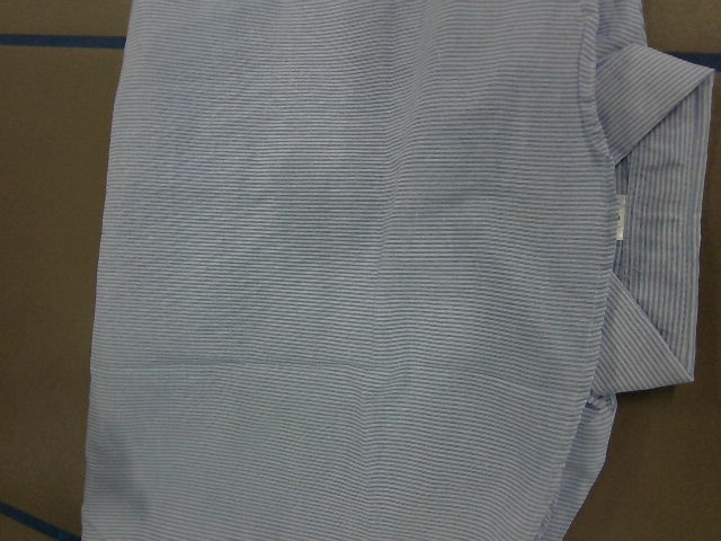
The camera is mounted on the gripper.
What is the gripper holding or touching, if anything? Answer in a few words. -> Nothing visible; no gripper in view
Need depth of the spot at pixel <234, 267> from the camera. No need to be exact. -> 35 cm.
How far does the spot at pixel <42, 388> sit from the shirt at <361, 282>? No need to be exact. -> 28 cm.
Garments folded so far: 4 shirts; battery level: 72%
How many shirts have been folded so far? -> So far, 4 shirts have been folded.
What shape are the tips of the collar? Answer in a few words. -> Pointed, roughly triangular
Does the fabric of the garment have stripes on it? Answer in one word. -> Yes
